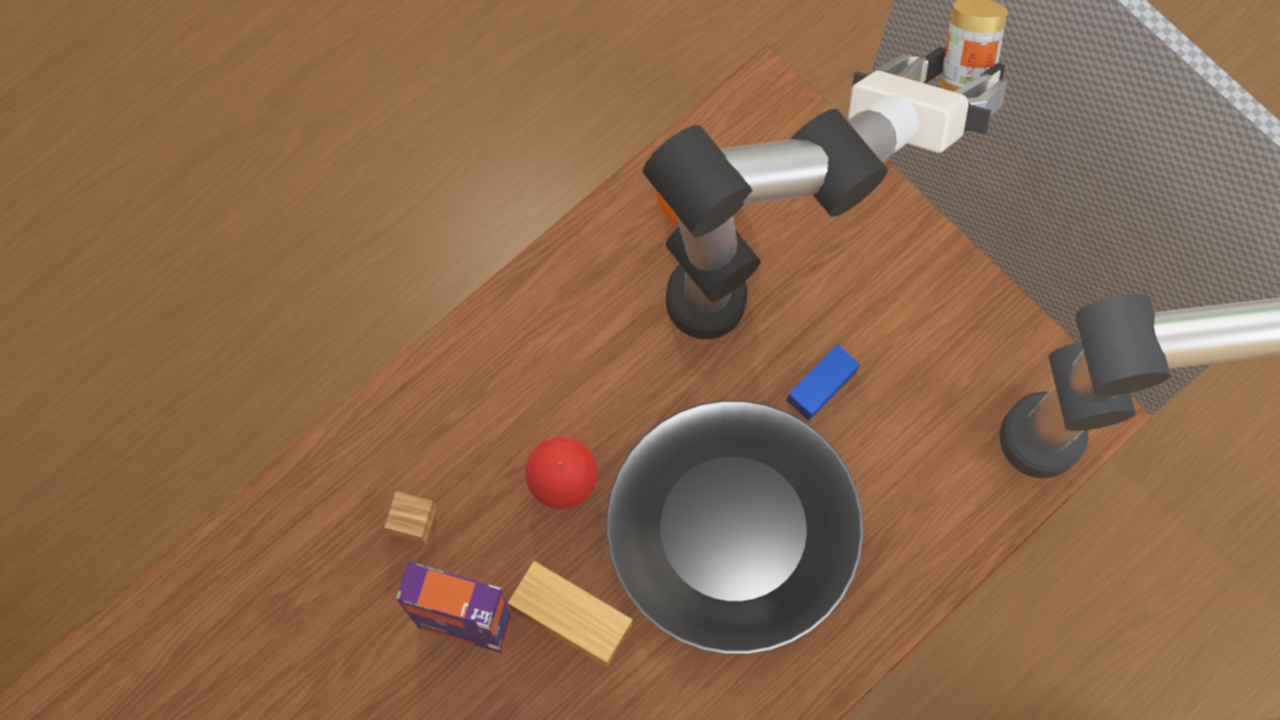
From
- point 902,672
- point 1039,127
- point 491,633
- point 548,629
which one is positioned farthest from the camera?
point 902,672

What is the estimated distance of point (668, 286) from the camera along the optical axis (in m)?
1.683

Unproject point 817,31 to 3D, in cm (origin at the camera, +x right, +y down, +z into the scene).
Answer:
(27.6, -51.0, 270.6)

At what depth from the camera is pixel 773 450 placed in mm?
1662

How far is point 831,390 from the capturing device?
5.452 feet

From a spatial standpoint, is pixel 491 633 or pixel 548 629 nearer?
pixel 491 633

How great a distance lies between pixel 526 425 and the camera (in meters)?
1.675

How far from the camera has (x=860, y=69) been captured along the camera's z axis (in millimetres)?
2688

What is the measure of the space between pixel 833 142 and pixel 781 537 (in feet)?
1.391

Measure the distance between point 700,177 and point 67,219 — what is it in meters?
1.550

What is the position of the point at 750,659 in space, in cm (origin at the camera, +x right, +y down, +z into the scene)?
(10.2, 27.7, 161.4)

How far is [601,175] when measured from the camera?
2632 mm

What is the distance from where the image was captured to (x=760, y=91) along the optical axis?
70.06 inches

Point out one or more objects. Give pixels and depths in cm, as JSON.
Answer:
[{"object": "cube", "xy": [410, 517], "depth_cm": 161.2}]

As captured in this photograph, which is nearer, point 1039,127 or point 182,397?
point 1039,127

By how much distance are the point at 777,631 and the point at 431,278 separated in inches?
44.57

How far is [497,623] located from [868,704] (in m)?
1.039

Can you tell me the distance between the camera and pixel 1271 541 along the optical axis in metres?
2.484
